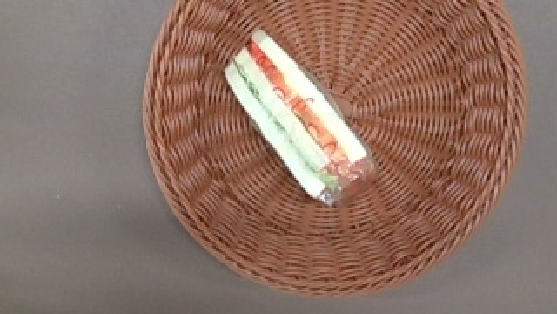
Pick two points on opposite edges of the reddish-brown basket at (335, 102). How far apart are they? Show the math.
True span ~ 29.1 cm
Edge pixels: (145, 102), (524, 102)
Apparent span = 524 - 145 = 379 px
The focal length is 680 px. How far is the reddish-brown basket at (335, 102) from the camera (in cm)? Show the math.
Distance = focal length * true span / apparent span = 680 * 29.1 / 379 = 52.2 cm
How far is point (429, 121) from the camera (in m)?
0.561
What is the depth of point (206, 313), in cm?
62.2
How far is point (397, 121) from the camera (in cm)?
56.1
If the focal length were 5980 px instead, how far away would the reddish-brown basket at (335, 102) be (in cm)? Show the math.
Distance = focal length * true span / apparent span = 5980 * 29.1 / 379 = 459.2 cm
